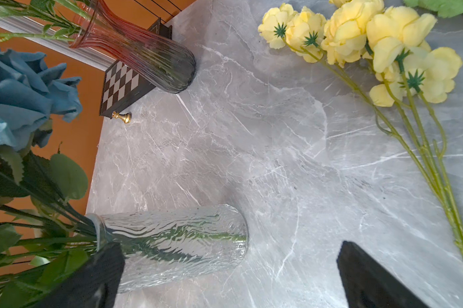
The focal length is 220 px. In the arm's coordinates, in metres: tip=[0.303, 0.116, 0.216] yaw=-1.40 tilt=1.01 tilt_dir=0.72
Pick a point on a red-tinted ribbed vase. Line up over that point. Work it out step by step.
Red-tinted ribbed vase: pixel (139, 46)
Spot straight below the gripper: (350, 230)
Gap right in the picture: about -0.284 m
Gap up in the picture: about 0.287 m
Picture right, in the arm's axes = (cos(yaw), sin(yaw)) = (cos(-1.40), sin(-1.40)) = (0.170, -0.985)
Picture up, in the arm's axes = (-sin(yaw), cos(yaw)) = (0.985, 0.170)
Move = gap right * picture right + gap up * picture up = -0.284 * (0.170, -0.985) + 0.287 * (0.985, 0.170) = (0.234, 0.329) m
New position = tip + move = (0.303, 0.116) + (0.234, 0.329) = (0.537, 0.445) m
Length of the move = sqrt(0.234^2 + 0.329^2) = 0.404 m
Lined up already (within 0.02 m)? 0.404 >= 0.02, so no
